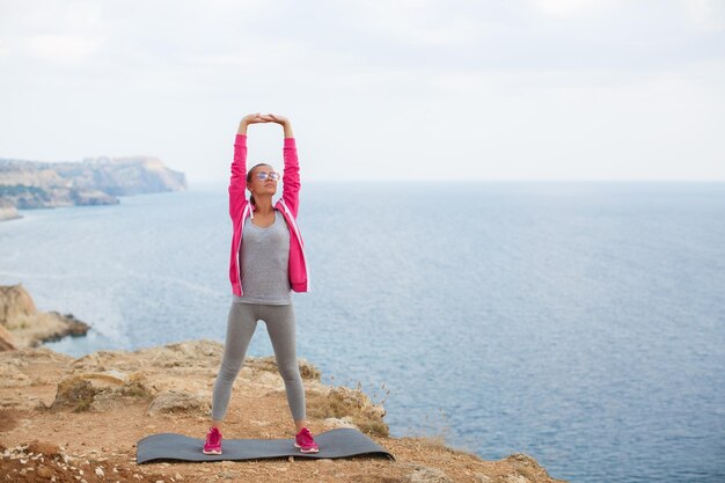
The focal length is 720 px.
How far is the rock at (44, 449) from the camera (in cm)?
541.4
